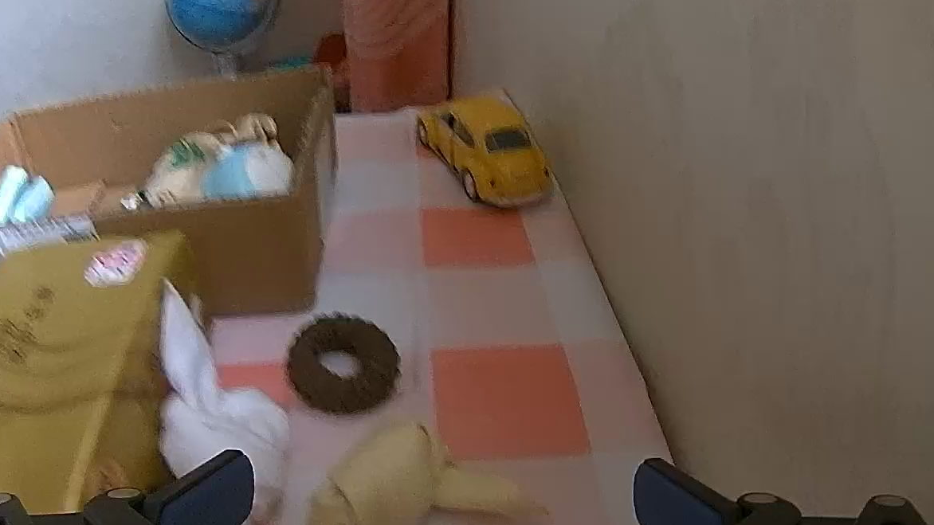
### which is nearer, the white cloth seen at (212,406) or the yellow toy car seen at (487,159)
The white cloth

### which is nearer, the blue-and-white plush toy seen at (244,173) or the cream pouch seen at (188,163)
The blue-and-white plush toy

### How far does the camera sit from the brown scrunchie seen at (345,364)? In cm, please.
22.9 centimetres

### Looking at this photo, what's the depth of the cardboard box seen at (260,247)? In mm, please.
231 millimetres

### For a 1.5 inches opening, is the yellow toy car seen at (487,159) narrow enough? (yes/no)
No

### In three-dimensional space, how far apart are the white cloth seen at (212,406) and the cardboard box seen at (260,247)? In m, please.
0.077 metres

